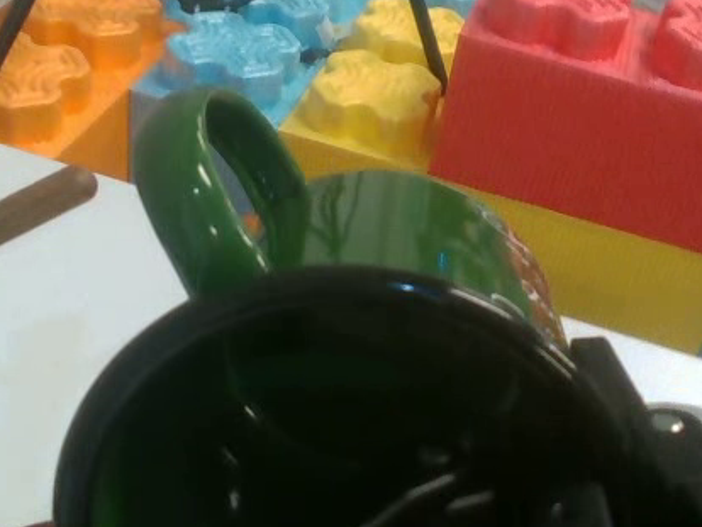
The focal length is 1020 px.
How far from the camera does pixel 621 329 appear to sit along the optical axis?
102.6 centimetres

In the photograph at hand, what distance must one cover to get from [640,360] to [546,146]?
28.8cm

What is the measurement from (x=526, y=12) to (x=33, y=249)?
0.455m

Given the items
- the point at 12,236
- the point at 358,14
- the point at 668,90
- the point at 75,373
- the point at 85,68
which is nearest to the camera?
the point at 12,236

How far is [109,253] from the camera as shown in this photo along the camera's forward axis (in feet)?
2.280

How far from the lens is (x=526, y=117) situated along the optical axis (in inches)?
35.87

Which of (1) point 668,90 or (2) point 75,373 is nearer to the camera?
(2) point 75,373

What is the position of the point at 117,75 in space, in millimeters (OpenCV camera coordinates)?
(-231, -187, 1024)

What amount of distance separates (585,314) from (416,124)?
10.09 inches

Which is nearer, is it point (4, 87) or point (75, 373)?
point (75, 373)

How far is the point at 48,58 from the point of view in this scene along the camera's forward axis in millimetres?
956

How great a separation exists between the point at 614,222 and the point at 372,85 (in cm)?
27.6

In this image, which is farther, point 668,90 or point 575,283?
point 575,283

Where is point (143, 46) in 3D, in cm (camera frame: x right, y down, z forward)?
(-21.3, -22.3, 105.6)

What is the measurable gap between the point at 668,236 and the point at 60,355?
1.888ft

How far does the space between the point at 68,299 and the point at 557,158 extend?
47.0cm

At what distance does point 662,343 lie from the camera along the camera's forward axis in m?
1.025

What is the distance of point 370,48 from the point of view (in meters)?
1.133

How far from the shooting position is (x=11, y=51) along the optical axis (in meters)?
0.953

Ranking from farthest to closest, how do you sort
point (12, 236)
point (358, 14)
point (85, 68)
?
point (358, 14)
point (85, 68)
point (12, 236)

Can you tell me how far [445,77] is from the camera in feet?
3.575

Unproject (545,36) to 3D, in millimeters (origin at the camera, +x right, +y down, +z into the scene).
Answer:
(169, -198, 882)

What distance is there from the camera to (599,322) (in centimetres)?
102.8
